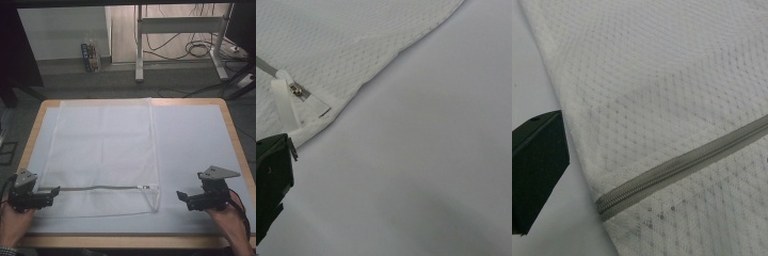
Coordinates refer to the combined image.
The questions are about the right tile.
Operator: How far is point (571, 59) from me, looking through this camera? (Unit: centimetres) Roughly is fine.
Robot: The depth is 18cm.
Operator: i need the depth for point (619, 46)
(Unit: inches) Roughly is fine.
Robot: Depth: 7in.
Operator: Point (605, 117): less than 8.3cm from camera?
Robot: no
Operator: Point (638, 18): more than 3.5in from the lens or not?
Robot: yes
